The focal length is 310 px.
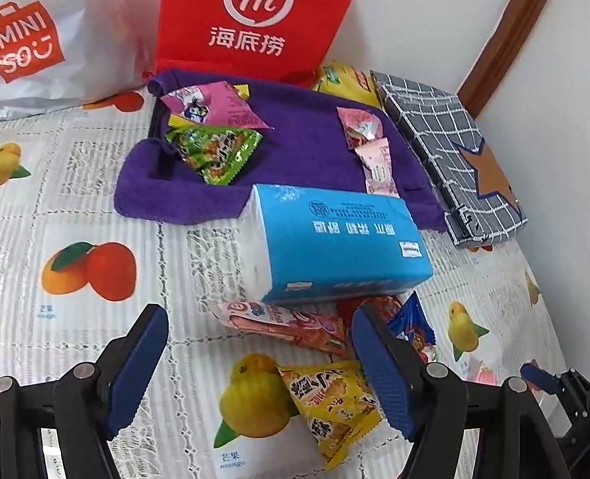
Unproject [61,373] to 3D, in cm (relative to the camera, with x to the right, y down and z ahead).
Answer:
(-15.9, 9.7, 15.1)

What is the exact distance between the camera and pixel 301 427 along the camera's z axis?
0.193 metres

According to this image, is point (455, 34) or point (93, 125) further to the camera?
point (455, 34)

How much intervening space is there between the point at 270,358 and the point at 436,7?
2.161ft

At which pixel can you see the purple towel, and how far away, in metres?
(315,153), 0.368 metres

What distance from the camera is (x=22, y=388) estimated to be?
0.174ft

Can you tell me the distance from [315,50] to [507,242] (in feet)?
1.474

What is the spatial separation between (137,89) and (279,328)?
14.11 inches

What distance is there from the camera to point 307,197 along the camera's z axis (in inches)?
9.38

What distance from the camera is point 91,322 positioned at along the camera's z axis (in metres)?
0.180

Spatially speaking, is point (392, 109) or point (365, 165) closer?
point (365, 165)

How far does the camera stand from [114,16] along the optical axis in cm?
22.8

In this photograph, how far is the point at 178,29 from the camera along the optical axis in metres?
0.282

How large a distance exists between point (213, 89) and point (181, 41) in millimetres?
112

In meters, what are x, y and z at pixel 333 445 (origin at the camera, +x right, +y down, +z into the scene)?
(0.030, 0.138, 0.170)

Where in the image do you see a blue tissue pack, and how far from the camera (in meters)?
[335,245], 0.222 meters

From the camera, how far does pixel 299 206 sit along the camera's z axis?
229mm

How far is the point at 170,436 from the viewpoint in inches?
6.26

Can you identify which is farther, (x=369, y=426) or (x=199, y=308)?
(x=199, y=308)
